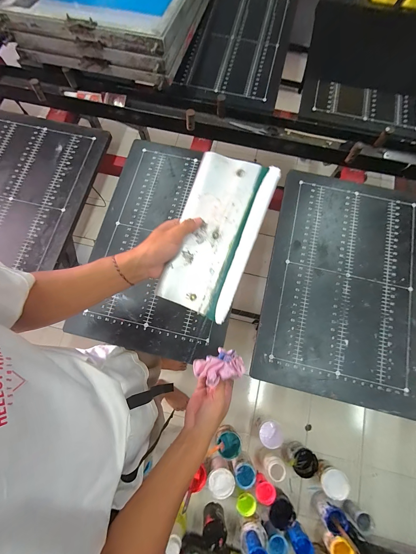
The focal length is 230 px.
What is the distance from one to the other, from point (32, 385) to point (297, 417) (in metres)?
1.297

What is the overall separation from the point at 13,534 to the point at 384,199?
0.904m

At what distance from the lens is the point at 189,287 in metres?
0.370

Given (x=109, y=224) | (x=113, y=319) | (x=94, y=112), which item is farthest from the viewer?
(x=94, y=112)

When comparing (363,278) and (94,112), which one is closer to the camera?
(363,278)

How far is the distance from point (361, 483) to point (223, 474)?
72.0cm

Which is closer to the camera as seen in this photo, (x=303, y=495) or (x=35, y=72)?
(x=35, y=72)

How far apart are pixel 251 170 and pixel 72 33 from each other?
0.660 metres

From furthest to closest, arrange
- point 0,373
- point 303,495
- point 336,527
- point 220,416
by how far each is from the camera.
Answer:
point 303,495 → point 336,527 → point 220,416 → point 0,373

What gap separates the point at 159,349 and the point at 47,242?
41.5 centimetres

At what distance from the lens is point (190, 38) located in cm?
71.8

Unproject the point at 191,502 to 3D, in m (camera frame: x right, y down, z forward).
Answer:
(-0.080, 1.089, 1.030)

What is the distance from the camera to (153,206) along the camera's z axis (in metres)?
0.645

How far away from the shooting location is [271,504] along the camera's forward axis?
3.171ft

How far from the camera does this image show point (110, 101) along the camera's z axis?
701mm

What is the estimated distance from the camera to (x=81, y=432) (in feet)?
0.934

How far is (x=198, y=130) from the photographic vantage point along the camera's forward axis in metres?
0.691

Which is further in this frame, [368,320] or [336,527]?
[336,527]

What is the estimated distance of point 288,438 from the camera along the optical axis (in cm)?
113.3

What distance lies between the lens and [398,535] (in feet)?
3.239

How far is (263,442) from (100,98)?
4.976ft

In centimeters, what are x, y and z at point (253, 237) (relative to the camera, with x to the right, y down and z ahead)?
(7.0, -6.0, 36.0)

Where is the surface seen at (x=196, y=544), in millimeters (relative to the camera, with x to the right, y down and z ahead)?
(-51, 1174, 925)
